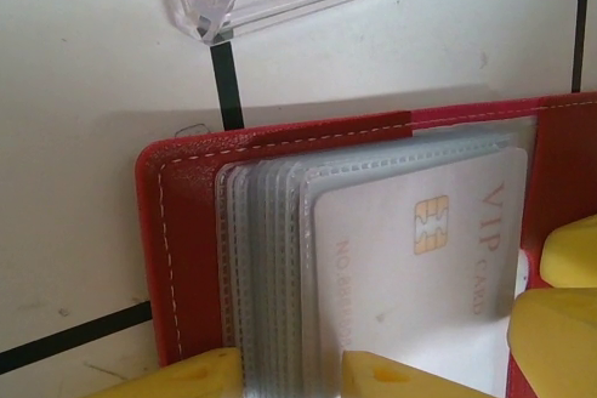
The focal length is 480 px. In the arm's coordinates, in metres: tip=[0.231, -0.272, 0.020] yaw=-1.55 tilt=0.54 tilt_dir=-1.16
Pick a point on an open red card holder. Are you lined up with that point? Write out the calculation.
Open red card holder: at (185, 220)
Going straight down, the gripper lands at: (292, 373)
Gap right in the image ~ -0.017 m
Gap up in the image ~ 0.032 m
Image right, in the arm's axes = (cos(yaw), sin(yaw)) = (cos(-1.55), sin(-1.55)) = (0.021, -1.000)
Image up, in the arm's axes = (-sin(yaw), cos(yaw)) = (1.000, 0.021)
Move = gap right * image right + gap up * image up = -0.017 * (0.021, -1.000) + 0.032 * (1.000, 0.021) = (0.032, 0.018) m
Target = tip + move = (0.231, -0.272) + (0.032, 0.018) = (0.263, -0.254) m
Distance to move = sqrt(0.032**2 + 0.018**2) = 0.037 m
Lined up (within 0.02 m)? 0.037 >= 0.02, so no
